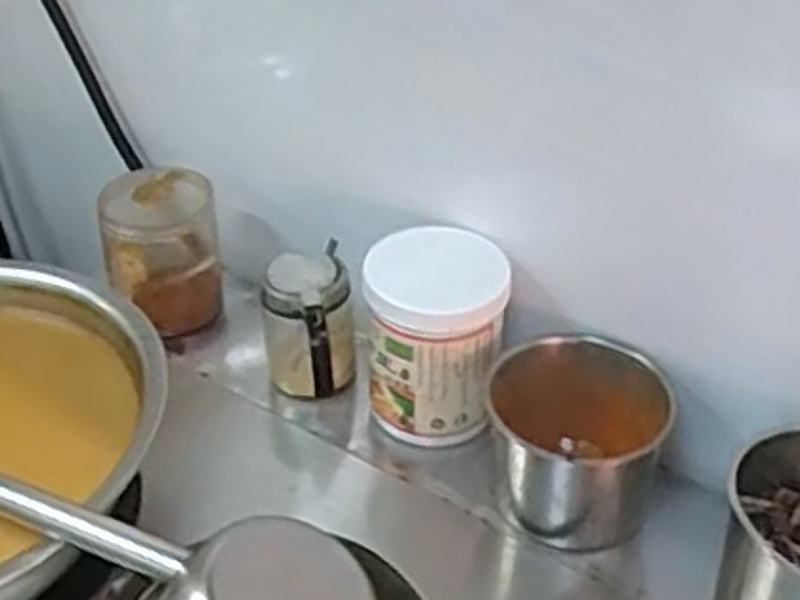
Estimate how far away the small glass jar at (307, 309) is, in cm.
93.0
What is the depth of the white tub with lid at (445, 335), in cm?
87.7
